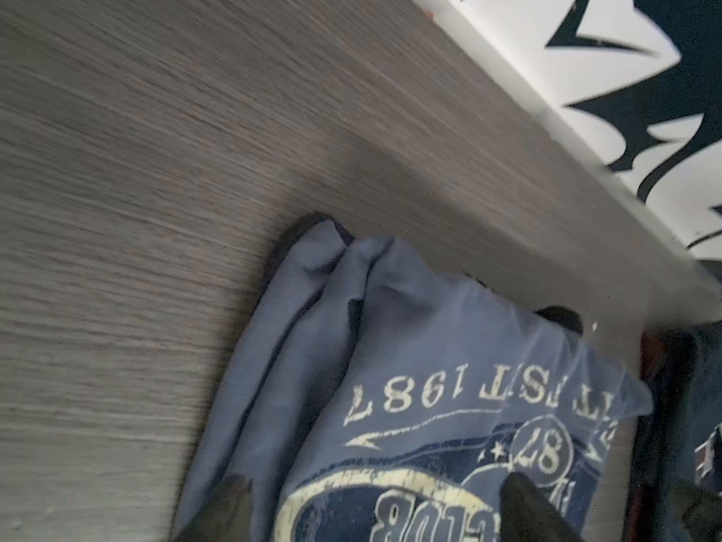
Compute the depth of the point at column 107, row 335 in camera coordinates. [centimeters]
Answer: Approx. 14.4 cm.
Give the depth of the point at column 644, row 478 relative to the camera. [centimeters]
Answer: Approx. 41.1 cm.
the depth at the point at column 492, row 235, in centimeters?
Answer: Approx. 27.3 cm.
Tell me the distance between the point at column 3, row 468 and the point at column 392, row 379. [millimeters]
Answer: Approx. 133 mm.
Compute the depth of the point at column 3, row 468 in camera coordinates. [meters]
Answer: Approx. 0.130 m.
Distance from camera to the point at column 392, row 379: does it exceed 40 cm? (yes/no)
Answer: No.
